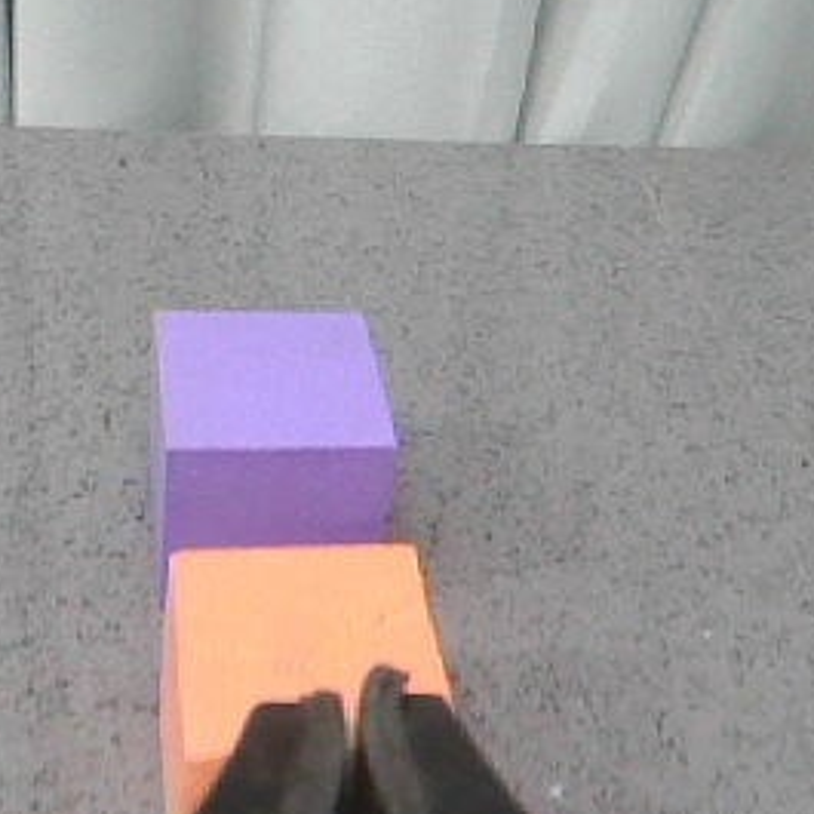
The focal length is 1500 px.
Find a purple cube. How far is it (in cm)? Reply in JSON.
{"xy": [271, 416], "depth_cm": 39.2}
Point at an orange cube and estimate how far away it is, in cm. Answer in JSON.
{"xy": [265, 622], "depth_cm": 33.4}
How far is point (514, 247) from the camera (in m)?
0.578
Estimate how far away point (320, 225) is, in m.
0.575
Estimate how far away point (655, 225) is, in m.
0.601
